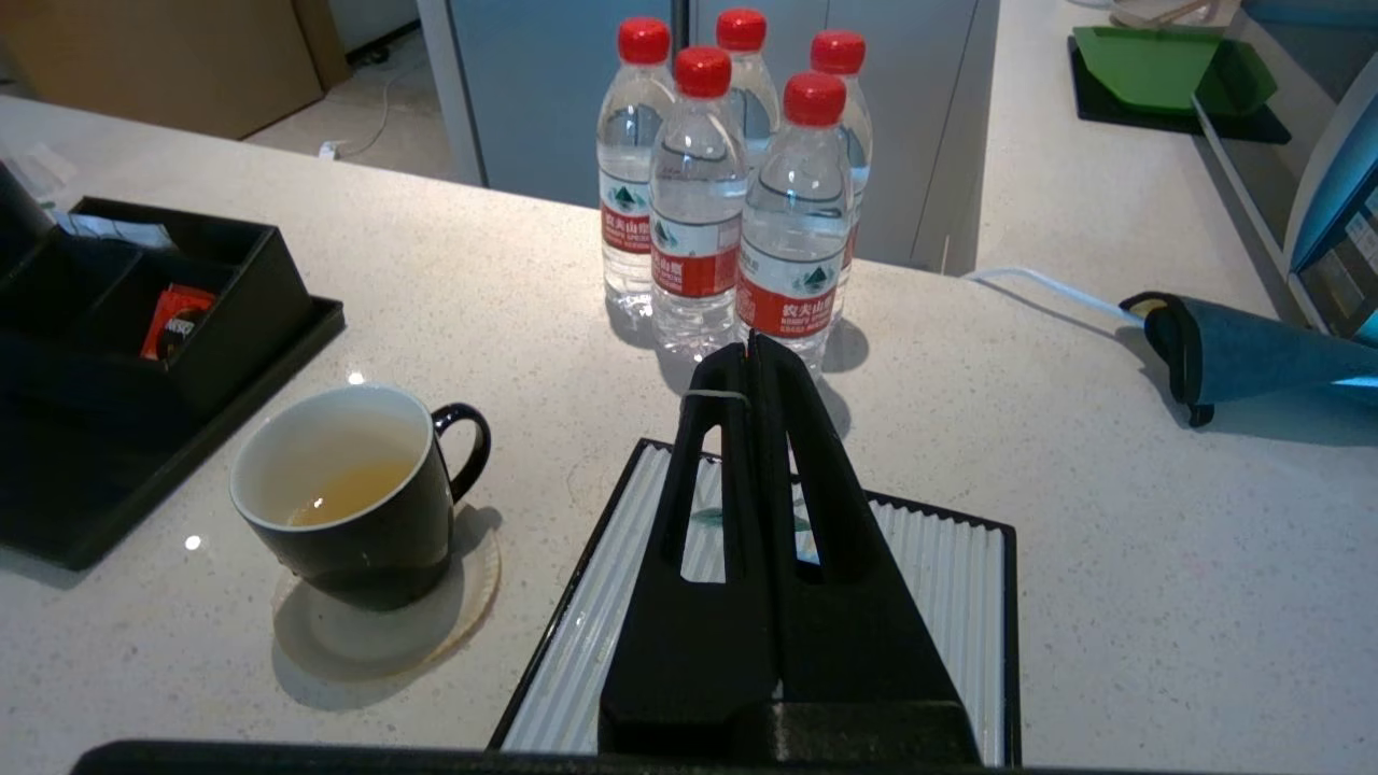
The cup near (351,442) — how wide is it in reality? No need to be exact. 10 centimeters
